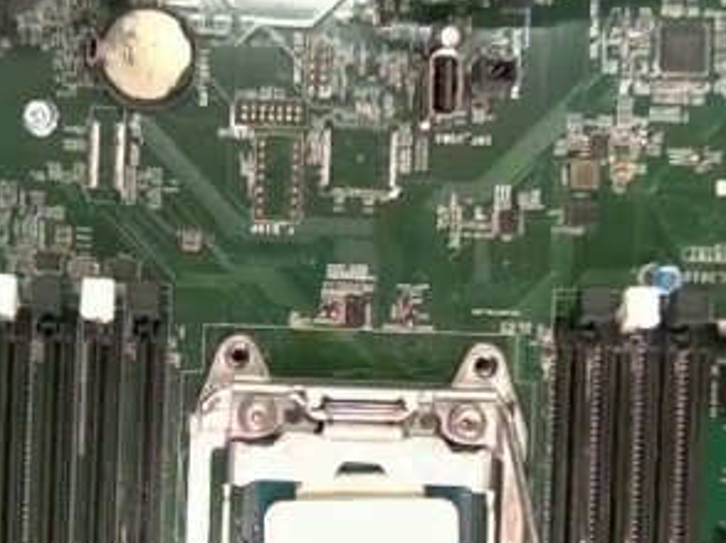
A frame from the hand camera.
[request] 500 millimetres — is point (x=95, y=38) closer than that to the camera? Write 1 for yes and 0 for no.
[reply] 1
[request] Determine whether the cpu cover @ (x=356, y=408) is located at a distance greater than 100 millimetres from the camera. Write 1 for yes and 0 for no.
[reply] 1
[request] What is the distance between the cpu cover @ (x=356, y=408) and point (x=482, y=65), measured point to point? I need it in millimetres.
[reply] 80 millimetres
